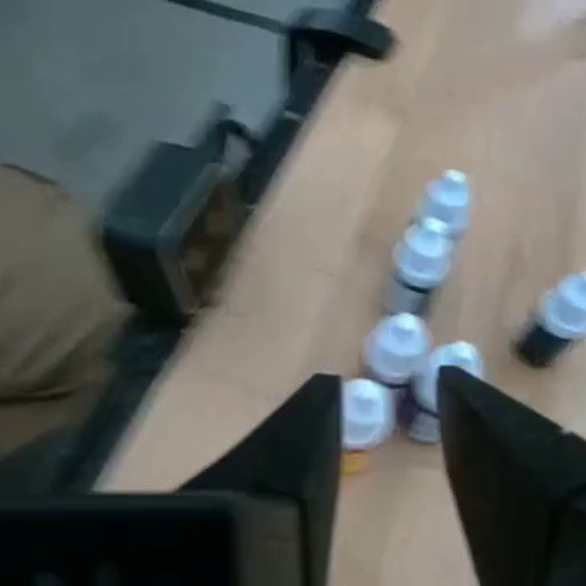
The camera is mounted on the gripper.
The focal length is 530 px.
Q1. tcp to the orange-labelled bottle at (367, 406) along the approach axis, how far
[centimetres] Answer in a sentence.
A1. The axial distance from the jaws to the orange-labelled bottle at (367, 406) is 2.8 cm.

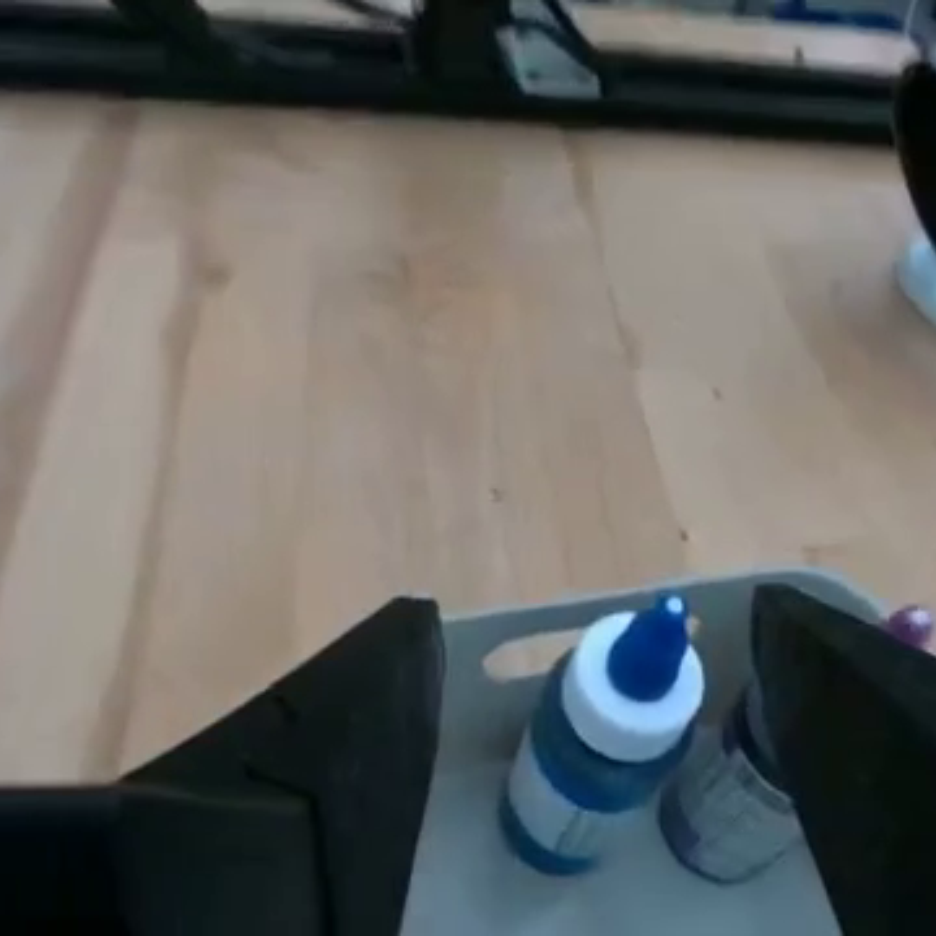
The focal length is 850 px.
Q2. tcp to the tray at (487, 643) along the approach axis, how far
[centimetres] Answer in a sentence.
A2. The axial distance from the jaws to the tray at (487, 643) is 7.8 cm.

